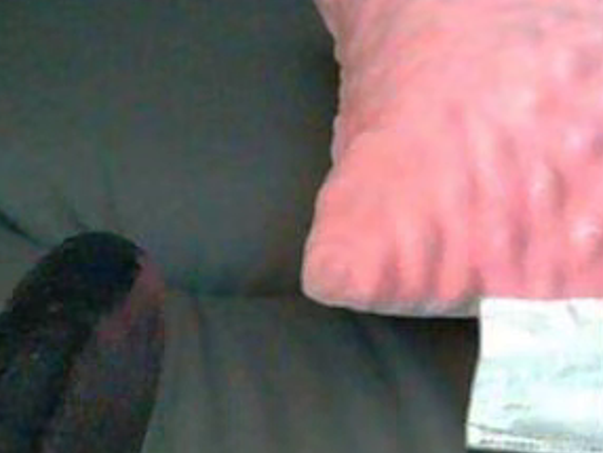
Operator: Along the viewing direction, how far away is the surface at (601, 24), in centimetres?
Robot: 27.8 centimetres.
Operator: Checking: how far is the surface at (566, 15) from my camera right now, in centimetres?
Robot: 28.3 centimetres.
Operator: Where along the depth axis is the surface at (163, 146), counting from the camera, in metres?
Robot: 0.373 metres.
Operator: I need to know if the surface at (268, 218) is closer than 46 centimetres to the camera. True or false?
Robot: True.
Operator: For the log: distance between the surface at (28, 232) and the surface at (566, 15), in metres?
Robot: 0.214 metres.
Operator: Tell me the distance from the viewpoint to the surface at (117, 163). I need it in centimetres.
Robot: 36.1 centimetres.
